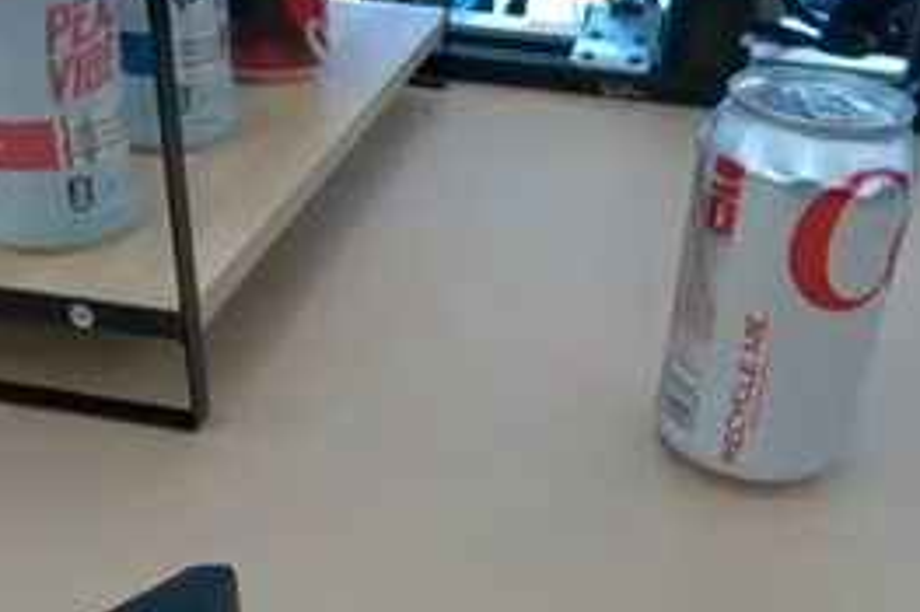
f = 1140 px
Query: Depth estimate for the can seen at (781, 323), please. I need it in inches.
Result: 13.9
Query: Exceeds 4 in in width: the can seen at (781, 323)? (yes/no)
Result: no
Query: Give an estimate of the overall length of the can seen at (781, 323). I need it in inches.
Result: 5.4
